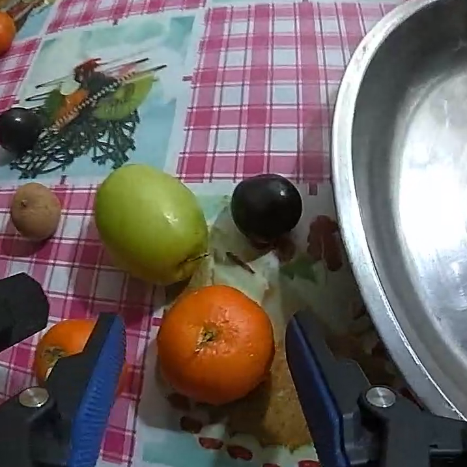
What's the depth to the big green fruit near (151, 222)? 13.5 cm.
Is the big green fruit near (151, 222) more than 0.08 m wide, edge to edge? No.
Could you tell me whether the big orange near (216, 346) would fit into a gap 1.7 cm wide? No.
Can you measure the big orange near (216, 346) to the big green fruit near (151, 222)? 4.7 cm.
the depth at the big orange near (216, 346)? 11.7 cm.
